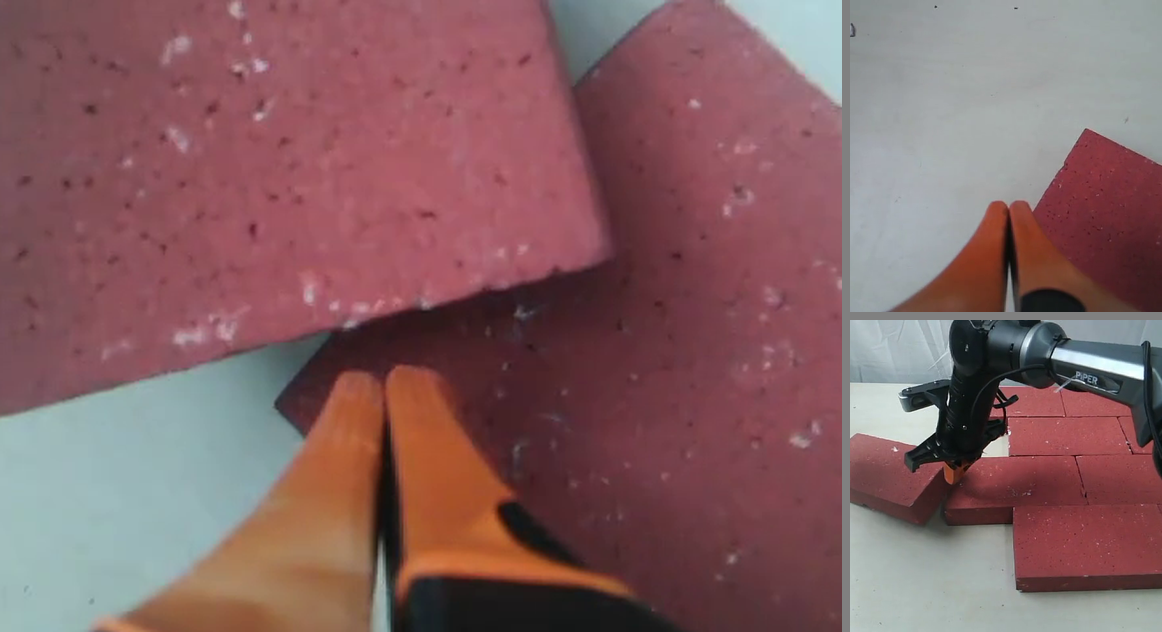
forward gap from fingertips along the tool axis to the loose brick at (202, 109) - 0.8 cm
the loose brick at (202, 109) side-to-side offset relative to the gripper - 2.6 cm to the left
